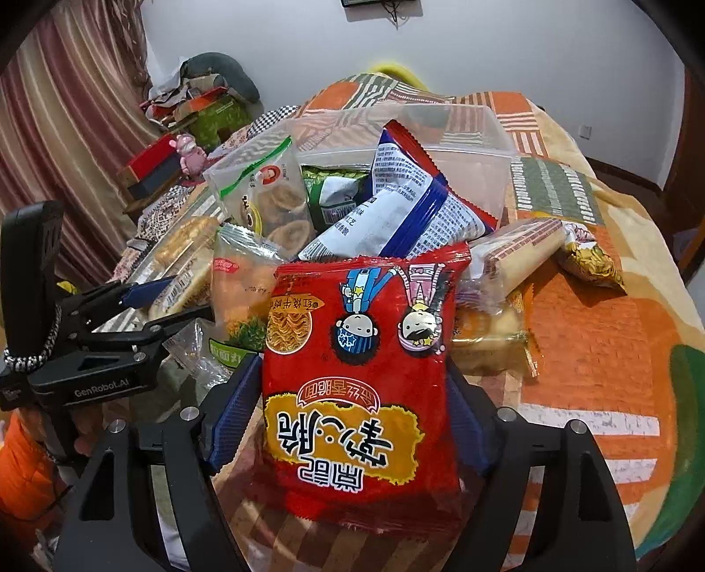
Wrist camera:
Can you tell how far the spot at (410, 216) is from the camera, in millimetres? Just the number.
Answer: 123
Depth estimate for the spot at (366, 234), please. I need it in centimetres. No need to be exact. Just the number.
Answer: 12
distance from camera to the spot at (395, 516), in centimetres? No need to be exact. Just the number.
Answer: 8
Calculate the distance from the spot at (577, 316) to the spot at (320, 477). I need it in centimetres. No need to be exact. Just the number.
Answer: 16
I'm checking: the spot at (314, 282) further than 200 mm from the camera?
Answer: No
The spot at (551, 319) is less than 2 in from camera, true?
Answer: No
